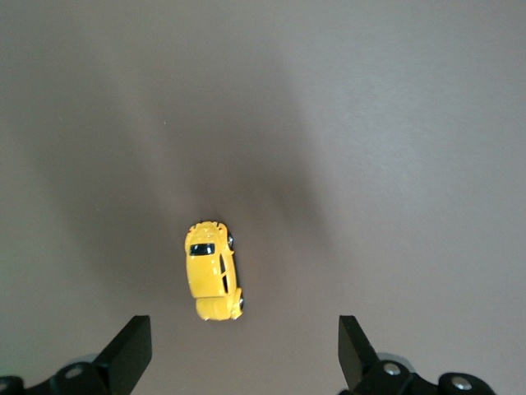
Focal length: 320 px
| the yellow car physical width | 0.046 meters. |
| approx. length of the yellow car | 0.102 meters. |
